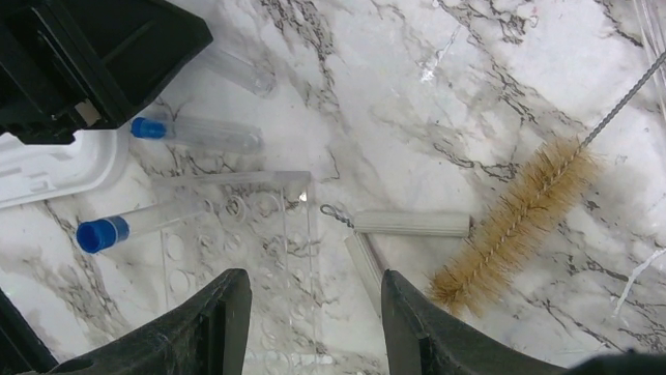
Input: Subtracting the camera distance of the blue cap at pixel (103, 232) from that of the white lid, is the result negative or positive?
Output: positive
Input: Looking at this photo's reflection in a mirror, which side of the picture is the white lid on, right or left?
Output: right
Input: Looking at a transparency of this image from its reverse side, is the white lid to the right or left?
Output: right
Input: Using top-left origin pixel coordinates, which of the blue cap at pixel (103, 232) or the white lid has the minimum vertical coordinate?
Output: the white lid
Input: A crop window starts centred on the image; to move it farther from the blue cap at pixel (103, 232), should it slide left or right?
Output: right
